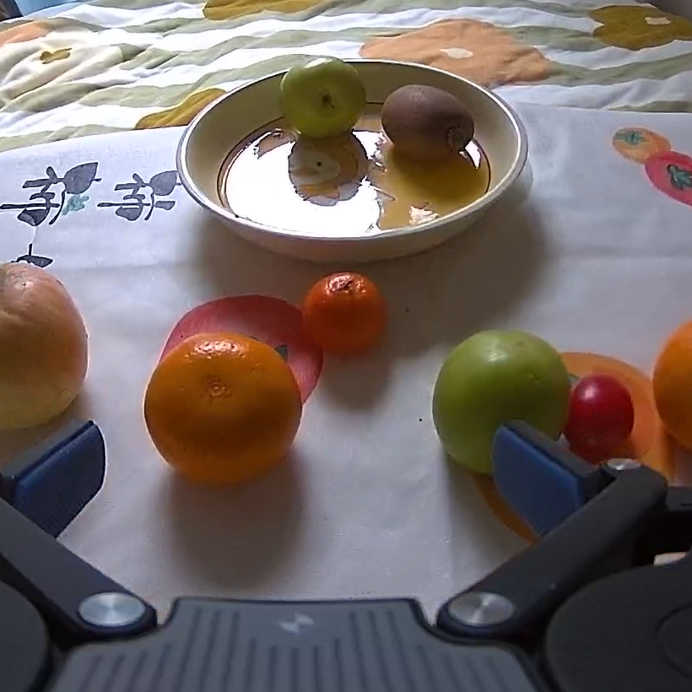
Prompt: Which has the larger depth value, the orange at 223,397 or the cream bowl at 241,111?
Response: Looks like the cream bowl.

Prompt: Hey, how wide's the orange at 223,397? Round it.
Response: It's about 6 cm across.

Prompt: Can you tell how far the green apple at 494,378 is from the camera? Round it.
Response: Somewhere near 21 cm.

